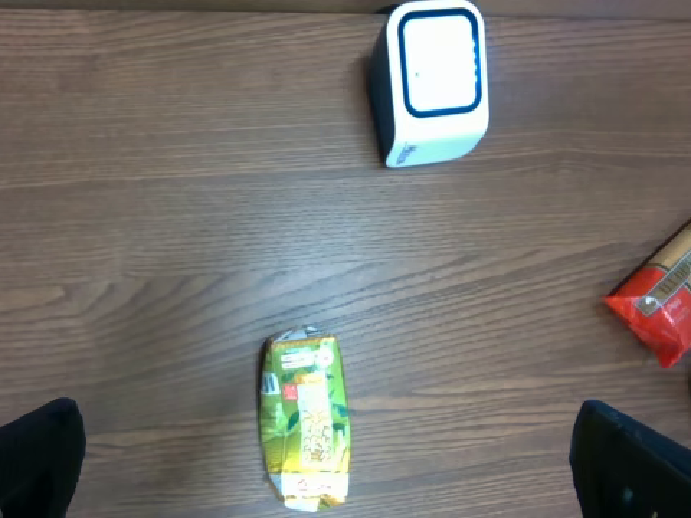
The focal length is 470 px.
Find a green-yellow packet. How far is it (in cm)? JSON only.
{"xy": [305, 426], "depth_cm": 37.0}
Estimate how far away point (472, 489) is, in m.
0.422
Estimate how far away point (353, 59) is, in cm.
46.2
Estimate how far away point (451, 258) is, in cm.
45.0
